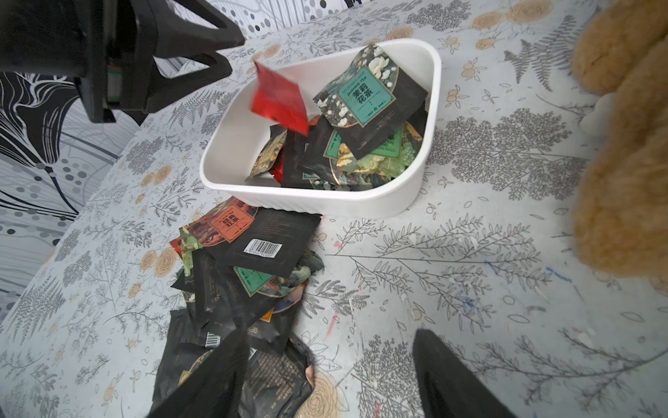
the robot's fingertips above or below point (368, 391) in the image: above
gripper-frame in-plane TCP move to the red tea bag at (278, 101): 2.1 inches to the left / 2.9 inches up
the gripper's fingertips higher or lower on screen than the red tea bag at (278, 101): lower
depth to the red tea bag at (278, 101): 9.1 inches
